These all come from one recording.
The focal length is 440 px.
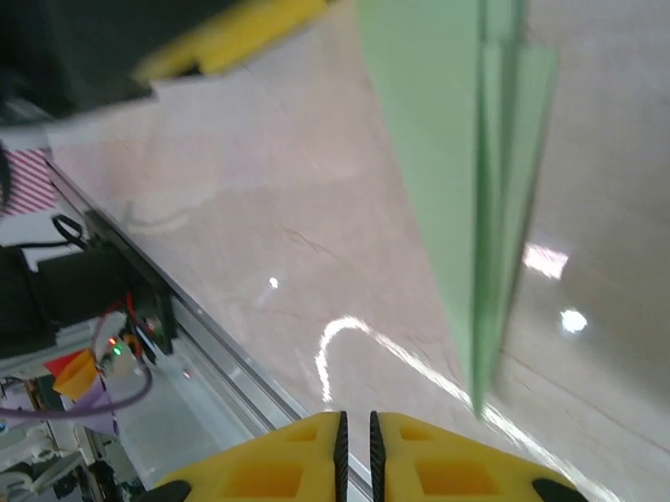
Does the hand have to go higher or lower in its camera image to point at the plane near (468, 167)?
Up
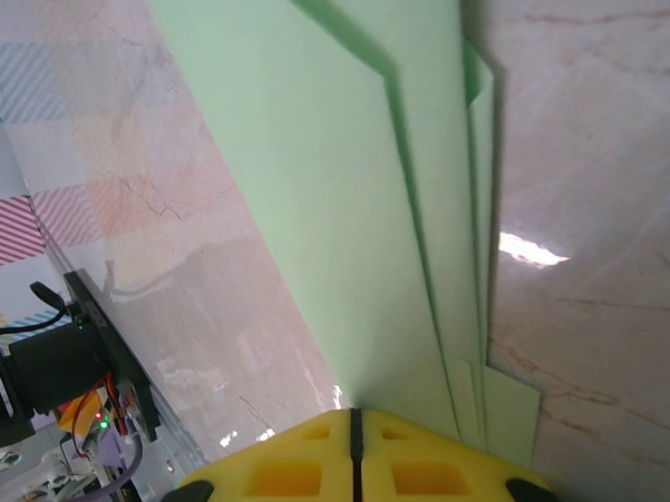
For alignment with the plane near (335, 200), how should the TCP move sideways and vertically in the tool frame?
Left: 0.4cm, up: 4.9cm
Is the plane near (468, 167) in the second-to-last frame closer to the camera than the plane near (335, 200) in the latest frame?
No
